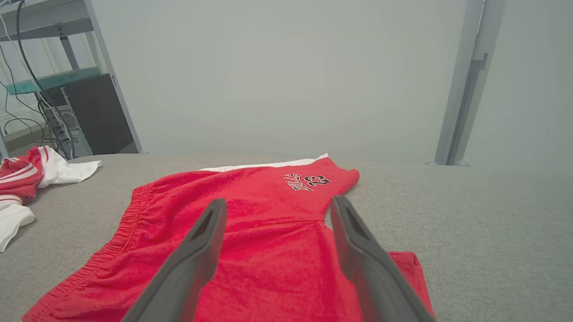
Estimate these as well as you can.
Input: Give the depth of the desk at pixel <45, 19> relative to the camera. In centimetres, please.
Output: 85.4 centimetres
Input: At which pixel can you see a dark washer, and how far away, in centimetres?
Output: dark washer not found
